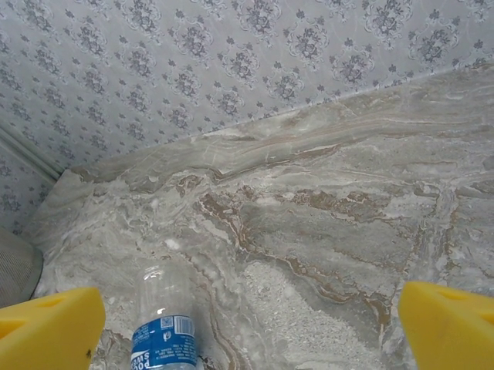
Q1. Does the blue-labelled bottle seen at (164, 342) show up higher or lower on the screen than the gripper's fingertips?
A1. The blue-labelled bottle seen at (164, 342) is lower in the picture.

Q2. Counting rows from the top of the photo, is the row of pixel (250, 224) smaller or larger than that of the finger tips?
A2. The row number is smaller for pixel (250, 224).

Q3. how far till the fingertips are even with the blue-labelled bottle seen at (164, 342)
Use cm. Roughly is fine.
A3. It's 13 centimeters.

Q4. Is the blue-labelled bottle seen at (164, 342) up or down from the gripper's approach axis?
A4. Go down.

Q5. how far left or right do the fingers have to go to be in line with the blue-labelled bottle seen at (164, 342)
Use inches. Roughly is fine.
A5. Around 3 inches left.

